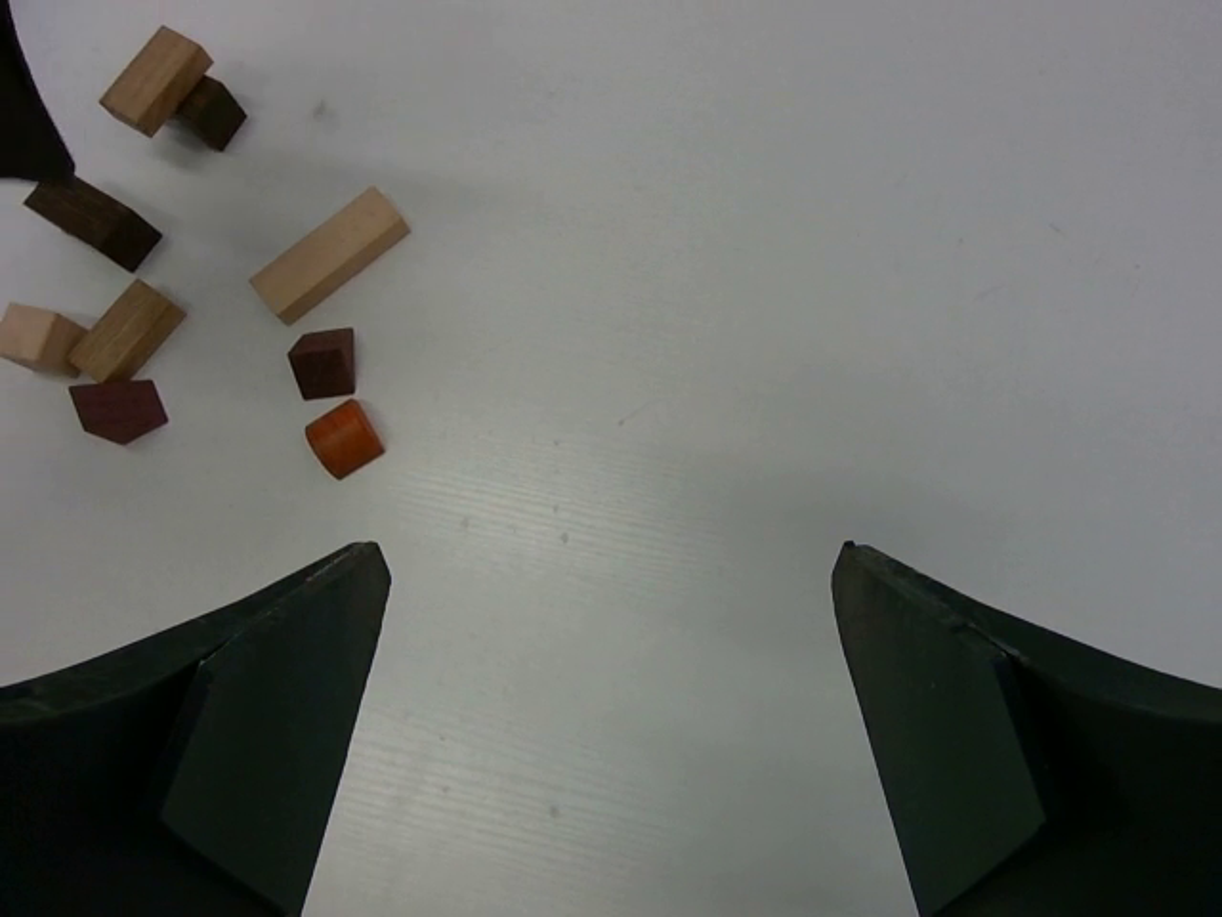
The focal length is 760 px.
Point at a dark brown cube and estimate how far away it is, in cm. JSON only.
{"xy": [117, 411], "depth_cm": 39.8}
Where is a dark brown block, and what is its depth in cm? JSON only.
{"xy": [73, 205], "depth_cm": 41.7}
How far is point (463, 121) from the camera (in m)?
0.451
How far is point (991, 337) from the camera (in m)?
0.399
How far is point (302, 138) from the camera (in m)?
0.455
